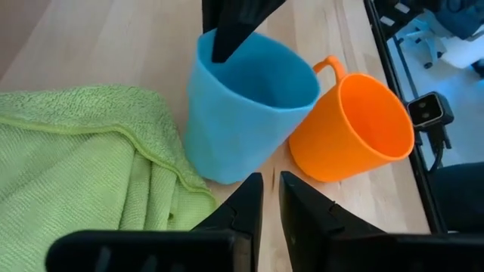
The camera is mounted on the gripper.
Q: For a student exercise: find the displacement, in the gripper frame, from the fingertips to the light blue mug seen at (x=254, y=93).
A: 0.2 cm left, 2.0 cm up, 11.3 cm forward.
Q: How far must I translate sideways so my jaws align with the small orange handled mug seen at (x=352, y=137)?
A: 7.5 cm right.
Q: how far in front of the tool tip is the small orange handled mug seen at (x=352, y=137), along the approach
A: Approx. 8.6 cm.
Q: Quick check: fingertips to the green cloth seen at (x=98, y=174), along the approach axis, how far?
A: Approx. 4.7 cm.
Q: Lateral offset, tool tip to the green cloth seen at (x=98, y=174)?
A: 10.7 cm left.
